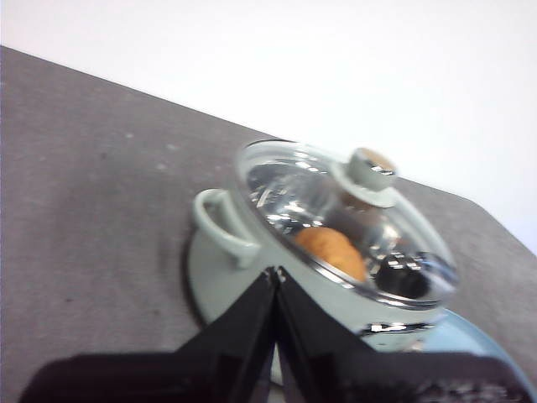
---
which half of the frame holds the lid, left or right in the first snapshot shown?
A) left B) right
B

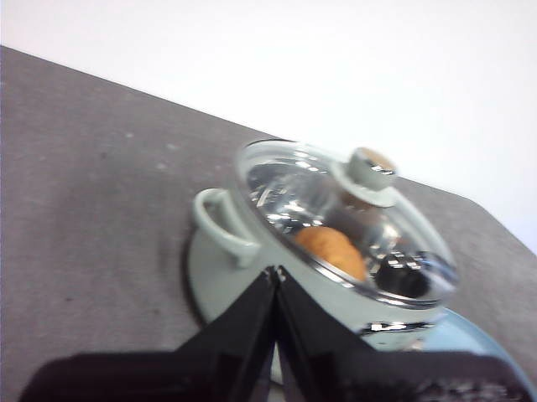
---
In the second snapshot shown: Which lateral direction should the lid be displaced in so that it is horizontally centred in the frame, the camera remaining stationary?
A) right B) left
B

